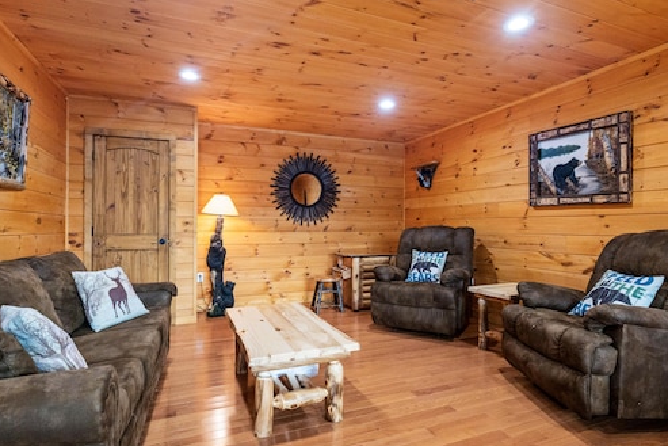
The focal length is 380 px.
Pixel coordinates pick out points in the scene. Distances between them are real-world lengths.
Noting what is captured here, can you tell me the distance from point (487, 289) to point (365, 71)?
2.09m

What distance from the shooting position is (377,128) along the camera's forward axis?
15.9 feet

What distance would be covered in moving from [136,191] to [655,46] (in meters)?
4.53

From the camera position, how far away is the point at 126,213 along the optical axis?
391 centimetres

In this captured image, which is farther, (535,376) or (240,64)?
(240,64)

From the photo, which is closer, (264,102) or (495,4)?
(495,4)

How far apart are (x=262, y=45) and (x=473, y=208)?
2819 millimetres

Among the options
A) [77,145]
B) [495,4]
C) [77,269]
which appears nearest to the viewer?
[495,4]

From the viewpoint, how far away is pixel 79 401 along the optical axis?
115 centimetres

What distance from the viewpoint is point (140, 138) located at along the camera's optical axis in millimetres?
3954

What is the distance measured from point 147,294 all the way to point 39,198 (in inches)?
45.3

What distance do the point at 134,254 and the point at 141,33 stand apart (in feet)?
7.25

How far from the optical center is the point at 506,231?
12.6 feet

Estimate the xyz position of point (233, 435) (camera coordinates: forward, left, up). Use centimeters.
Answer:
(198, 51, -109)

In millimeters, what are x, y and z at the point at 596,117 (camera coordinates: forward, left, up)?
(2999, -2113, 849)

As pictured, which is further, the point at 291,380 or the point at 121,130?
the point at 121,130

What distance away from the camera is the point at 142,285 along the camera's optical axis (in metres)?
3.05

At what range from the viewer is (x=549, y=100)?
339cm

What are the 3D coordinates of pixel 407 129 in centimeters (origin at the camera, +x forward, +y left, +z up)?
(488, -95, 120)

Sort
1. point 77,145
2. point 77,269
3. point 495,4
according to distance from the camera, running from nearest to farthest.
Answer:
point 495,4 → point 77,269 → point 77,145

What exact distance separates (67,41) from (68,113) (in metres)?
1.35

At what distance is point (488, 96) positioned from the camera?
11.9 feet

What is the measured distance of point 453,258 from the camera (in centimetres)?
395
